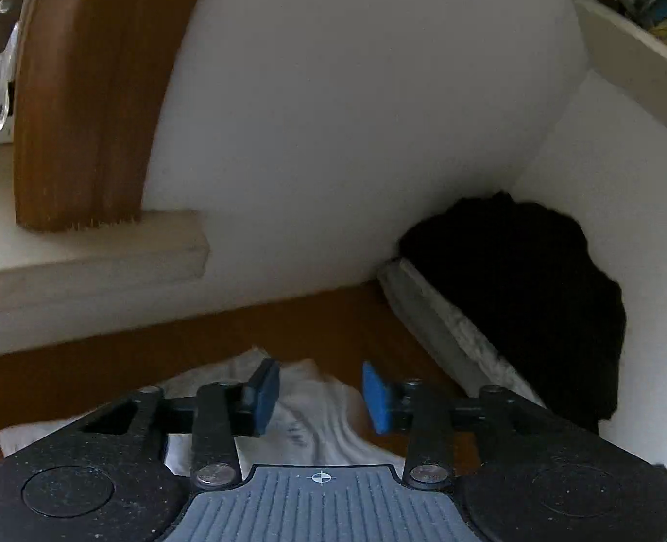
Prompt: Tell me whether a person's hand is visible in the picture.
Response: No, there is no person's hand in view.

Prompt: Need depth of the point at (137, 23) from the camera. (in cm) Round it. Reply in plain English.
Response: Roughly 11 cm.

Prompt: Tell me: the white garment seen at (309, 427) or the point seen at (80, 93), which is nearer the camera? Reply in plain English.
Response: Pretty sure it's the point seen at (80, 93).

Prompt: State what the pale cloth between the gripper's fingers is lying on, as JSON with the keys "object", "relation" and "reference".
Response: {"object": "pale cloth", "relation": "on", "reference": "brown wooden surface"}

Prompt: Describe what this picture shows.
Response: A black gripper with blue-tipped fingers is over a pale cloth on a brown wooden surface, with a black cloth item and folded greyish material in the corner between white walls.

